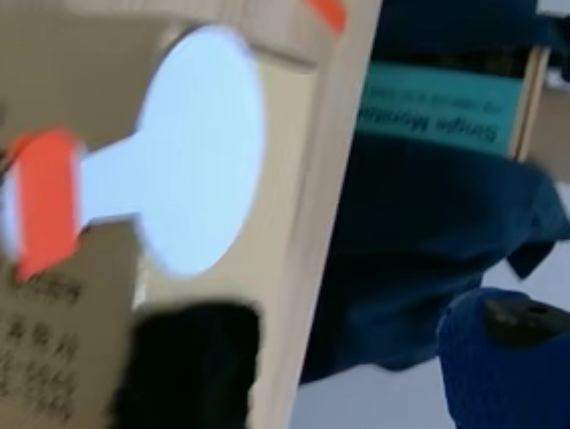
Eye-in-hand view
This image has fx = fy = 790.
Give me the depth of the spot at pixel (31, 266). Approximately 16.7 centimetres
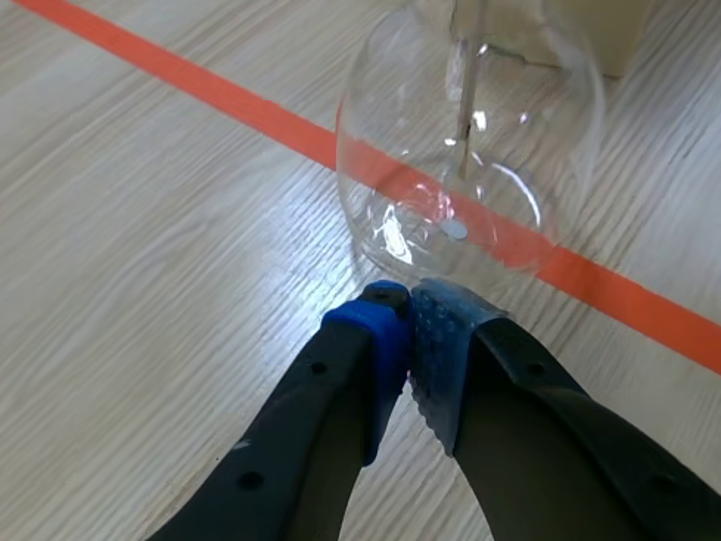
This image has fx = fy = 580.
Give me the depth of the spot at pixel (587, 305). Approximately 22.5 centimetres
